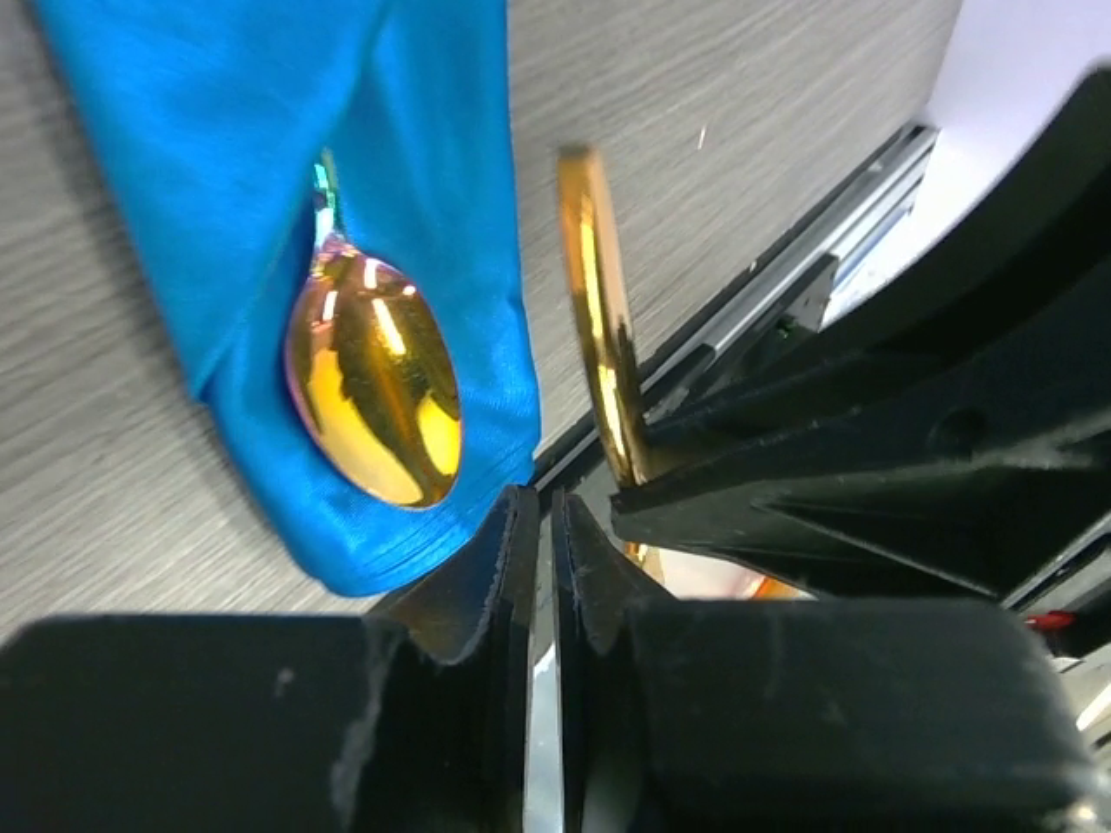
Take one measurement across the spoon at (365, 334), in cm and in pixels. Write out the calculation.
True size ≈ 3.6 cm
Opposite edges: (287, 374), (425, 305)
Size in the image = sqrt((425 - 287)^2 + (374 - 305)^2) = 154 px
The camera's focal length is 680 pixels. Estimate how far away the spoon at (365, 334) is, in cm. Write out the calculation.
Distance = focal length * true size / size in the image = 680 * 3.6 / 154 = 15.9 cm
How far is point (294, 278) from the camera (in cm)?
14.4
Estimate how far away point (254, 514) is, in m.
0.178
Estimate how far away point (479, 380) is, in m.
0.198
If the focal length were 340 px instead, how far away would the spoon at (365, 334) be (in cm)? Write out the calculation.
Distance = focal length * true size / size in the image = 340 * 3.6 / 154 = 7.9 cm
